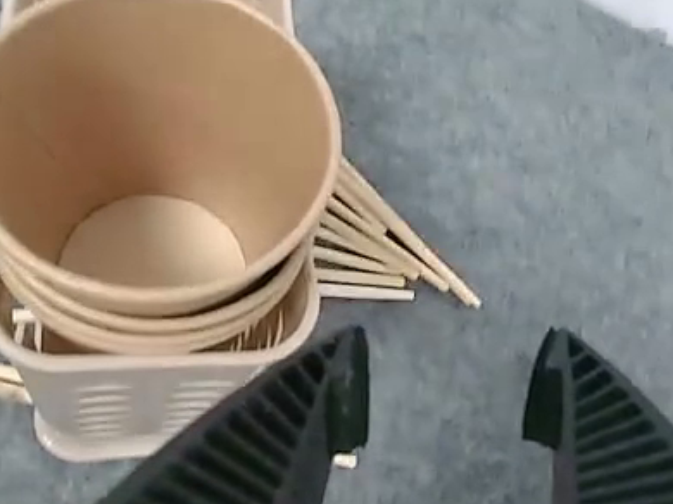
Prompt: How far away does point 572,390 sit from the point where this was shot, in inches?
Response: About 4.5 in

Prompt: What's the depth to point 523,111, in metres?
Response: About 0.450 m

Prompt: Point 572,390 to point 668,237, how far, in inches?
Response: About 14.4 in

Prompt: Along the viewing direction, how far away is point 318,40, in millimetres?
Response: About 432 mm

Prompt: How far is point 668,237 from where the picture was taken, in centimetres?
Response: About 44.3 cm

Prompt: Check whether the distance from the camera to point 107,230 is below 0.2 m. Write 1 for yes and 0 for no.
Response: 0

